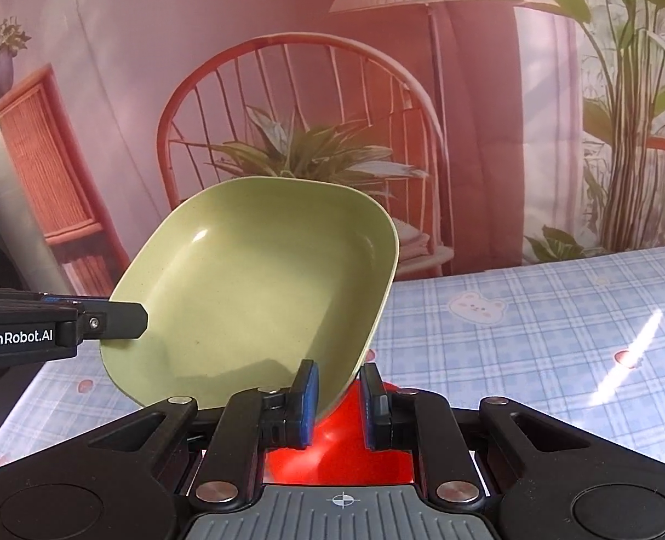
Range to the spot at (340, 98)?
Roughly 49.9 cm.
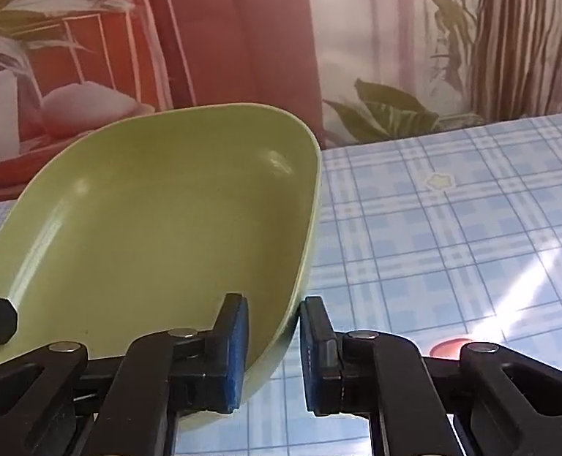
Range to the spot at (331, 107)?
Roughly 48.8 cm.
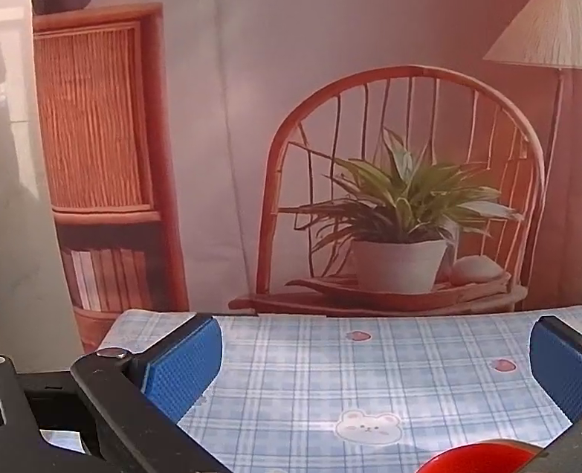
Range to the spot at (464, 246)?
Roughly 76.9 cm.
